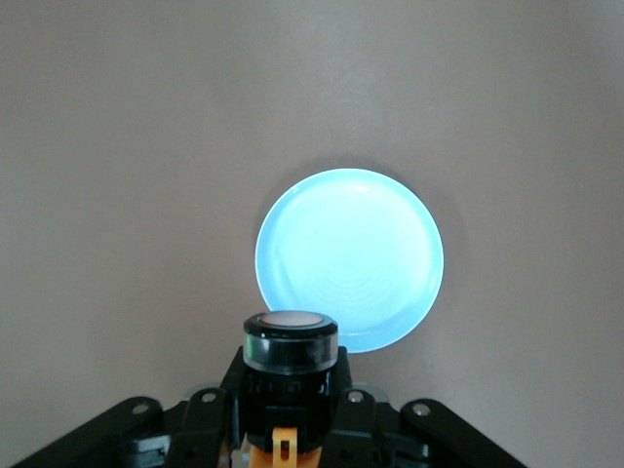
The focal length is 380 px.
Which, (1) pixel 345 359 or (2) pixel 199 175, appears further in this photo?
(2) pixel 199 175

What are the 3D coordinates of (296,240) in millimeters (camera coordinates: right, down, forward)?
(-19, 2, 390)

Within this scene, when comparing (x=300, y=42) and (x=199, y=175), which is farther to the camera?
(x=199, y=175)

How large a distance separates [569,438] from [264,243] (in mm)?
379

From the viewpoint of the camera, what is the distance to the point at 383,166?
37.9 cm

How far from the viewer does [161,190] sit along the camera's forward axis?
15.86 inches

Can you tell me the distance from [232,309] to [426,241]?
21.7cm

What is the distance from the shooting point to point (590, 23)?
13.59 inches

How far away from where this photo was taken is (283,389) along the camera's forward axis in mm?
127

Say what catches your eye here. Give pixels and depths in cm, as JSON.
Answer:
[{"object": "switch", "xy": [289, 342], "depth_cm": 12.5}]

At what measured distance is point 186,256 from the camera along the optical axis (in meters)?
0.41

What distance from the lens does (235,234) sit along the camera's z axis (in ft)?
1.32

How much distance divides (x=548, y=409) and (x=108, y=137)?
21.53 inches

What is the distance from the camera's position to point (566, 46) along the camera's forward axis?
349 mm

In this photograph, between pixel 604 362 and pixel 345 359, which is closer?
pixel 345 359

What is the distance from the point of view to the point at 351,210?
1.248 ft

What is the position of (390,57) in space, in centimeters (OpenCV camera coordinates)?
(7.3, -17.6, 36.5)

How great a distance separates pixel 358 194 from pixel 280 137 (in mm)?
98
